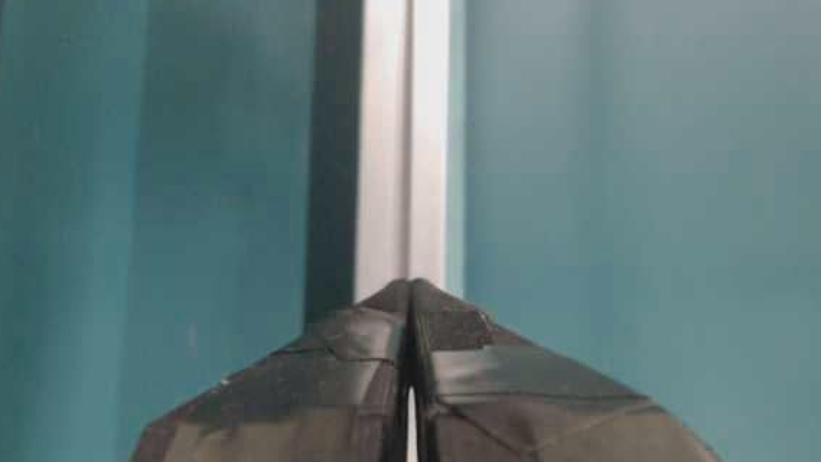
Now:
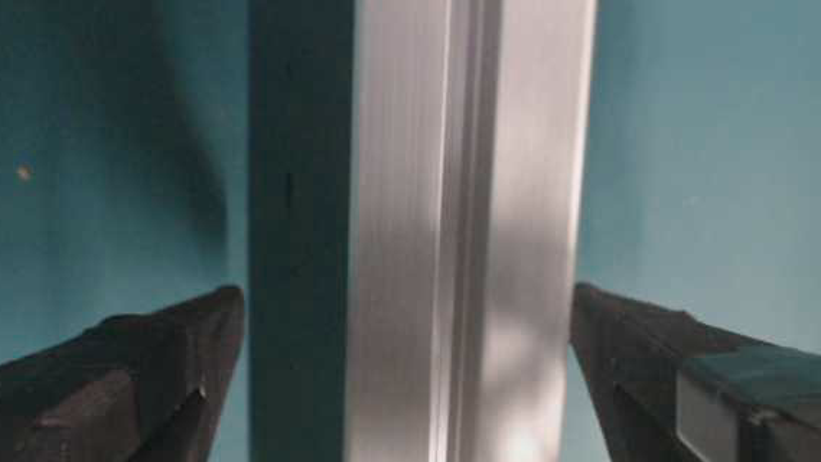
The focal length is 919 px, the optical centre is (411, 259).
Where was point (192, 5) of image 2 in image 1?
[286, 251]
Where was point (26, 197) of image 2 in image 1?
[200, 339]
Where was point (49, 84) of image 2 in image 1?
[217, 286]
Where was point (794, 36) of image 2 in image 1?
[560, 264]
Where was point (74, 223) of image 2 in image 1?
[222, 352]
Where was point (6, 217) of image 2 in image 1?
[189, 350]
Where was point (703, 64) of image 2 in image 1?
[519, 276]
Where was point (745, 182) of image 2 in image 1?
[546, 331]
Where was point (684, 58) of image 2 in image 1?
[510, 274]
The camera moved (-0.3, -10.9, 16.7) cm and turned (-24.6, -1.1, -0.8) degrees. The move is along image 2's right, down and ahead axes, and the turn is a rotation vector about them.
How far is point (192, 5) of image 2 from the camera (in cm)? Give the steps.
Same point in image 1: (286, 251)
Lens distortion: small
Without the rotation = (286, 251) rotated by (24.6, 1.1, 0.8) degrees = (295, -173)
Parallax in y = -173 - 5 = -178 px
Pixels from centre = -173 - 259 = -432 px
Depth = (focal length × move down - pixels from centre × move ahead) / parallax = (919 × (-10.9) - (-432) × 16.7) / (-178) = (-10017.1 - (-7214.4)) / (-178) = -2802.7 / (-178) = 15.7 cm
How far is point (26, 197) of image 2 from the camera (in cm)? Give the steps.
Same point in image 1: (200, 339)
Lens distortion: small
Without the rotation = (200, 339) rotated by (24.6, 1.1, 0.8) degrees = (209, -71)
Parallax in y = -71 - 197 = -268 px
Pixels from centre = -71 - 259 = -330 px
Depth = (focal length × move down - pixels from centre × move ahead) / parallax = (919 × (-10.9) - (-330) × 16.7) / (-268) = (-10017.1 - (-5511)) / (-268) = -4506.1 / (-268) = 16.8 cm
